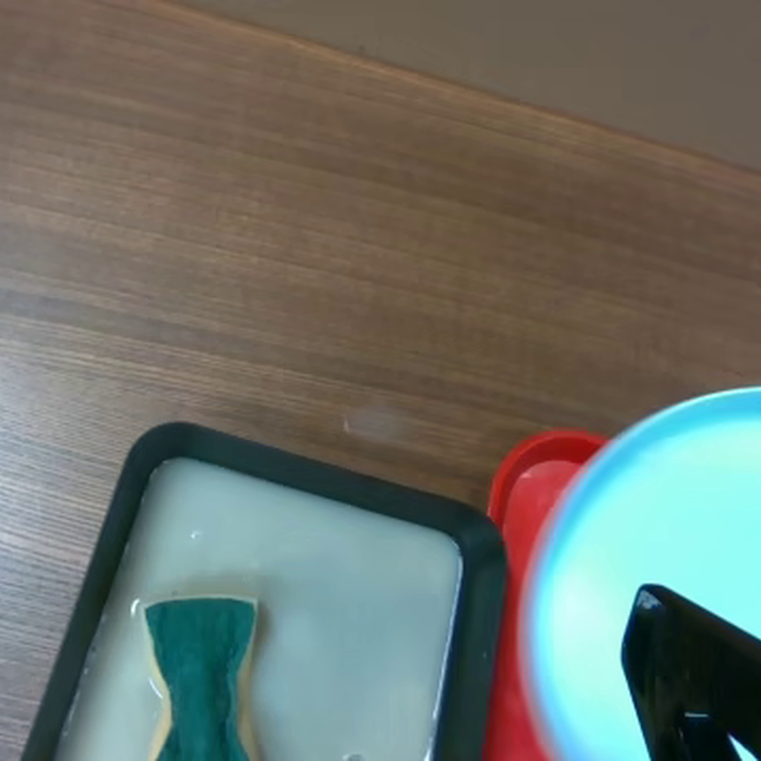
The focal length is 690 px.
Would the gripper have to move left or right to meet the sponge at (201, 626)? left
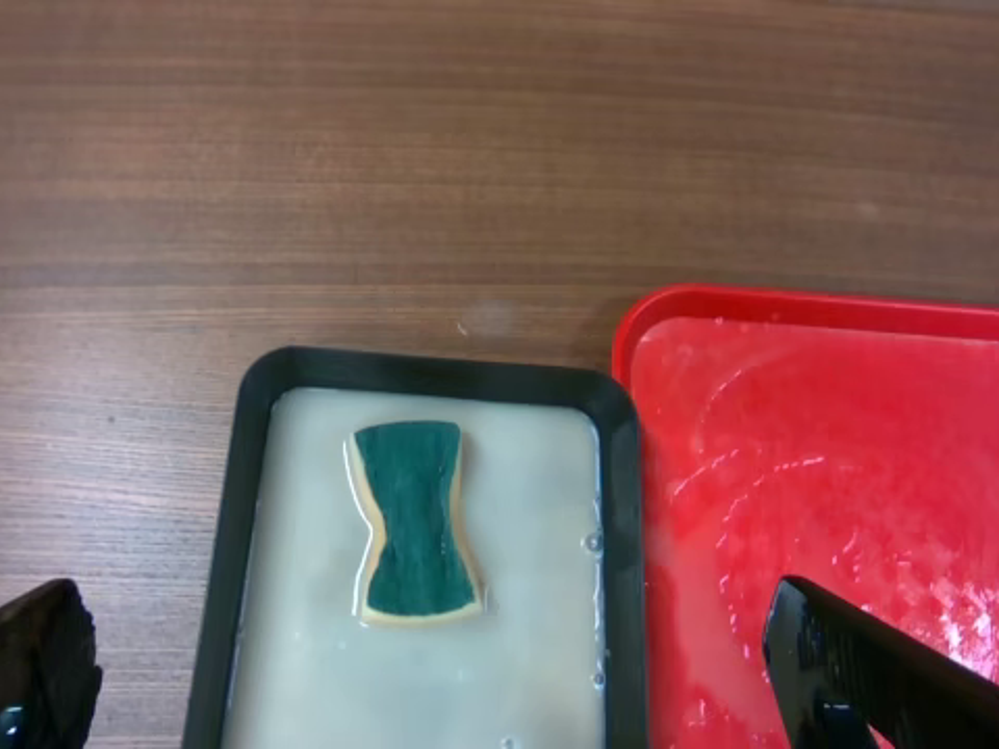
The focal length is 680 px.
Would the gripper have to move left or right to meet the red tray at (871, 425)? right
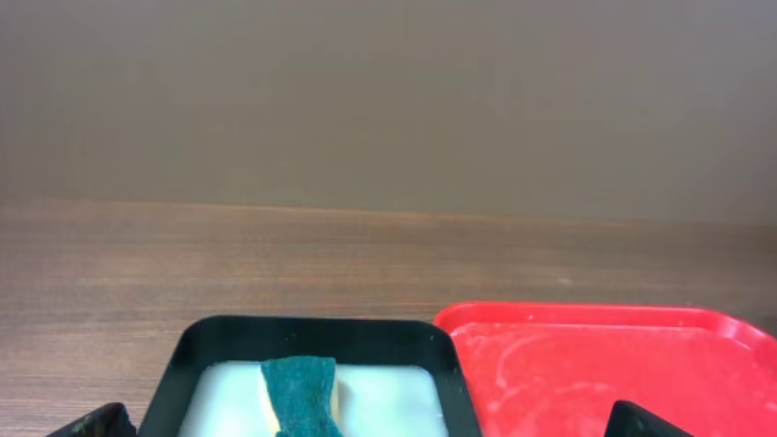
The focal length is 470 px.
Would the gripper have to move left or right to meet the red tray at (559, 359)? right
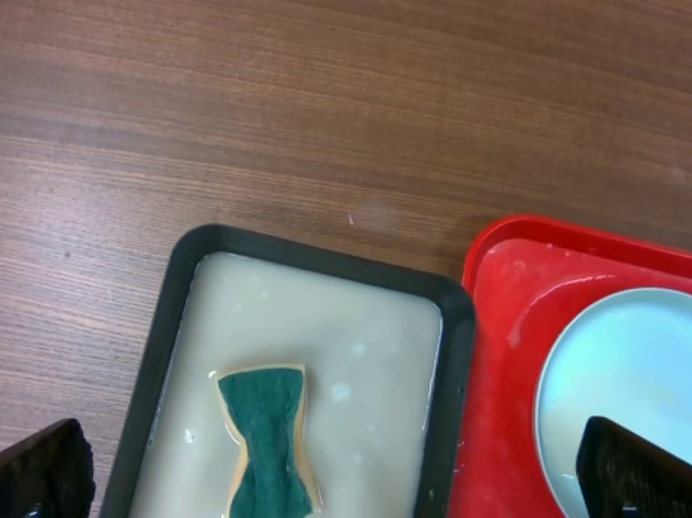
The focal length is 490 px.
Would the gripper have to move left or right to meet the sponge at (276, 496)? left
